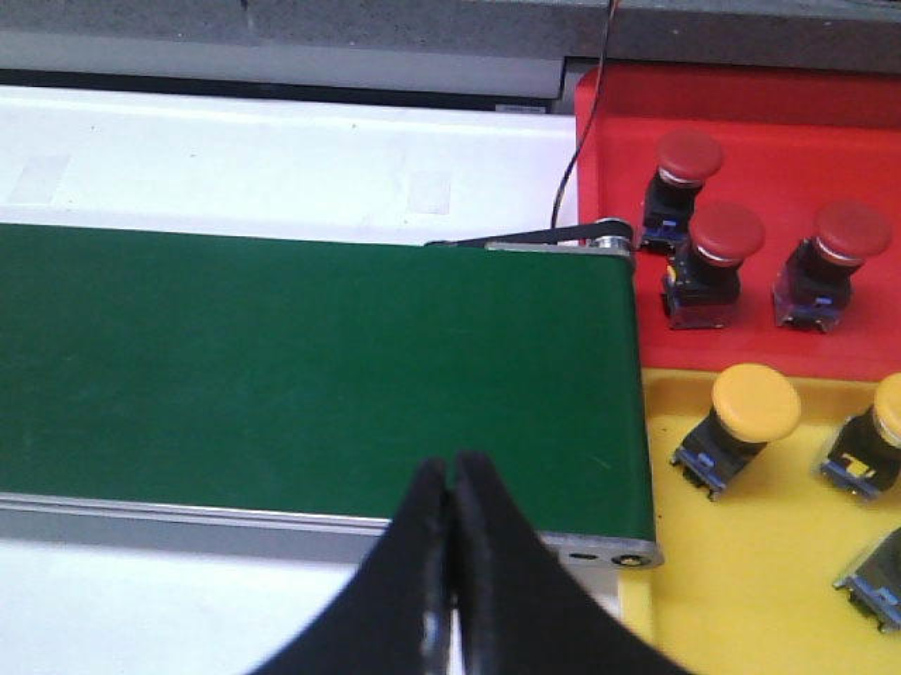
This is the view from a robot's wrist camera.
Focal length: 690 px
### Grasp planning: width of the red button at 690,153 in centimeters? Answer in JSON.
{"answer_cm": 3.6}

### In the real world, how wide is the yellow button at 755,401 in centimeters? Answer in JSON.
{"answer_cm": 3.7}

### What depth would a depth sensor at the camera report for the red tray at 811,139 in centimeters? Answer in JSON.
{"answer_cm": 50.5}

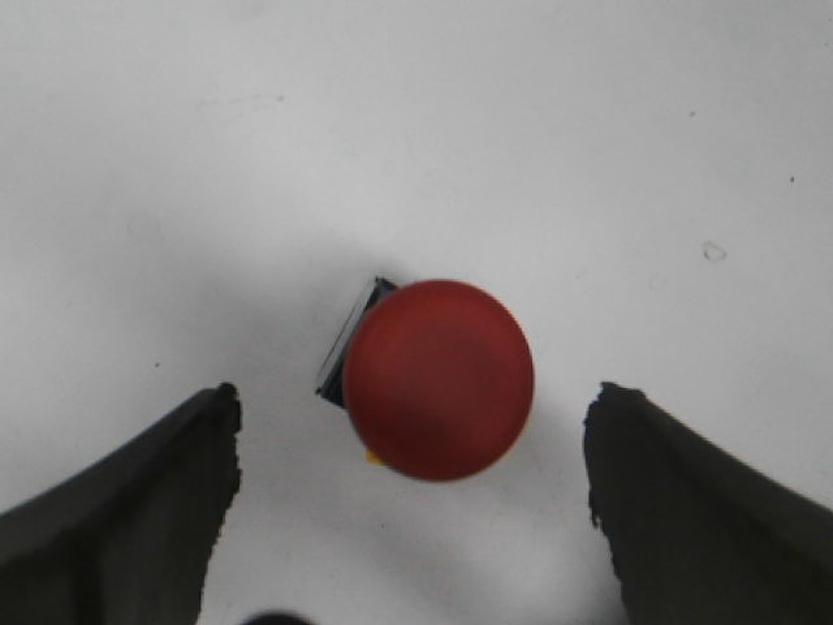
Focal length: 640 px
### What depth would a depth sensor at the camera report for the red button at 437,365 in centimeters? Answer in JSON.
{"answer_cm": 12.4}

